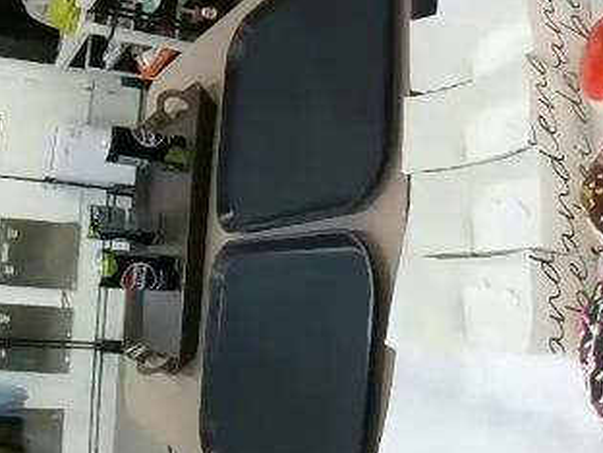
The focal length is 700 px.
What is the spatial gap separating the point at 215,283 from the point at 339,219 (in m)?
0.27

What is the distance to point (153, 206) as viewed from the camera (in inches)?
42.75

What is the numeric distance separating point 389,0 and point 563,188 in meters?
0.28

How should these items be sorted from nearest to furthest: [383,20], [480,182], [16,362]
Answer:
[480,182] < [383,20] < [16,362]

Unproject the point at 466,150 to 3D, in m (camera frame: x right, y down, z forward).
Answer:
(0.109, -0.052, 0.455)

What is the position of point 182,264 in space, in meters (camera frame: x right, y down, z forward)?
(-0.162, 0.050, 0.946)

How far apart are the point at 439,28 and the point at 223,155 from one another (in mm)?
428

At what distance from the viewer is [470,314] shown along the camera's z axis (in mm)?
394

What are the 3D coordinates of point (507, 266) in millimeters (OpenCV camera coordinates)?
(114, 20, 377)

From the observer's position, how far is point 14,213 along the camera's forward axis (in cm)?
366.5

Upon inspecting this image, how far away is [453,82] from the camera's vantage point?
1.563ft

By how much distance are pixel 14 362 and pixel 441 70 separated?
12.027ft

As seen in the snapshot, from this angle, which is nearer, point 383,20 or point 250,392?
point 383,20

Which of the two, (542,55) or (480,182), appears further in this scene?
(480,182)

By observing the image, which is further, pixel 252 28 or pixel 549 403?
pixel 252 28

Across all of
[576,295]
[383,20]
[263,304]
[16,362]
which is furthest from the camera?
[16,362]

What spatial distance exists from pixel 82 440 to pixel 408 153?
3770 millimetres

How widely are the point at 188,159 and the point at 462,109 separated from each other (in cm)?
56.6

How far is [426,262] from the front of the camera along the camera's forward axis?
1.486 ft

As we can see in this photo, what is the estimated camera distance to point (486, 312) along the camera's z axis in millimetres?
379

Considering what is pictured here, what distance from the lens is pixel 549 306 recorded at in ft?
1.11

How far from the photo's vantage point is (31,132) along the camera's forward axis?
3.71 meters

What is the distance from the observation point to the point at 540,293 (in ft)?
1.11
